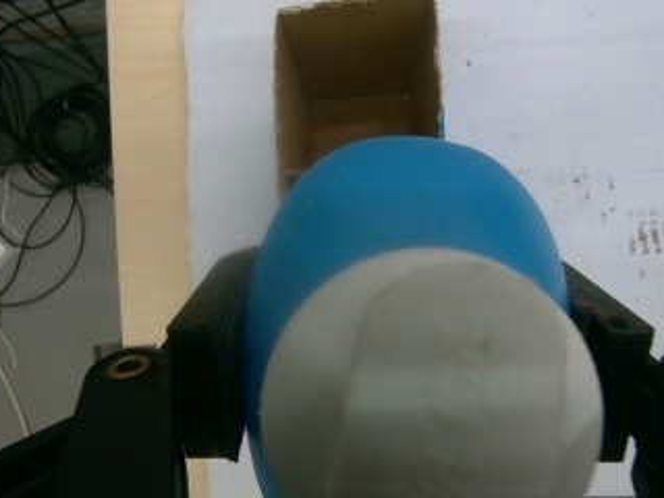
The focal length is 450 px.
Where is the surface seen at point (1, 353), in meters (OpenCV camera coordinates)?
(-0.872, 0.277, 1.200)

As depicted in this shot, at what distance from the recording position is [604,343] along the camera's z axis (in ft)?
0.236

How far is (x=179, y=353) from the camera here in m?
0.073

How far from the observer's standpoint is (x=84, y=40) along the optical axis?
114.7cm

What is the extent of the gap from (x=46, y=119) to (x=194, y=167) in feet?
3.098

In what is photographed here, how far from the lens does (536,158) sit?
16.42 inches

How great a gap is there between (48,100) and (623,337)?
4.529 ft

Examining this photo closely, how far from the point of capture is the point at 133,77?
47.5 cm

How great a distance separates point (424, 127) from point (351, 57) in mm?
78

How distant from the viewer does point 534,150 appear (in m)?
0.417

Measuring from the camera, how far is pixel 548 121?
0.416 metres

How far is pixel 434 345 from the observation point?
0.054m

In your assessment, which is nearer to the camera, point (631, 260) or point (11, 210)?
point (631, 260)

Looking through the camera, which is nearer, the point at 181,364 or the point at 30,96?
the point at 181,364

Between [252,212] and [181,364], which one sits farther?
[252,212]

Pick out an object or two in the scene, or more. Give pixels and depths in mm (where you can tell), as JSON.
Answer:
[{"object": "bottle", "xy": [411, 237]}, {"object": "box", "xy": [360, 94], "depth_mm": 421}]

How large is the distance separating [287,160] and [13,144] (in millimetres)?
1212

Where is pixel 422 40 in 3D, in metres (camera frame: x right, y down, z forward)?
(0.062, -0.142, 0.304)
